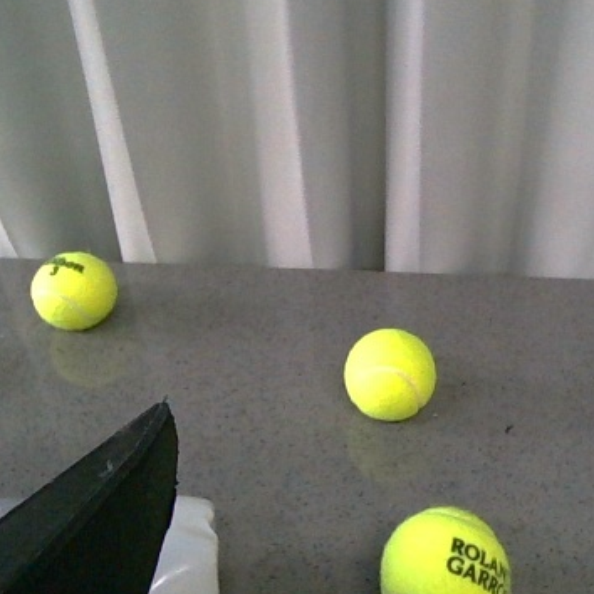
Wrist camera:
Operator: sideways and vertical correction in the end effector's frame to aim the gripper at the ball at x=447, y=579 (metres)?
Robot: Move 0.02 metres to the right and 0.22 metres down.
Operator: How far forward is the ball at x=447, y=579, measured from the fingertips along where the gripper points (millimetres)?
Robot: Around 134 millimetres forward.
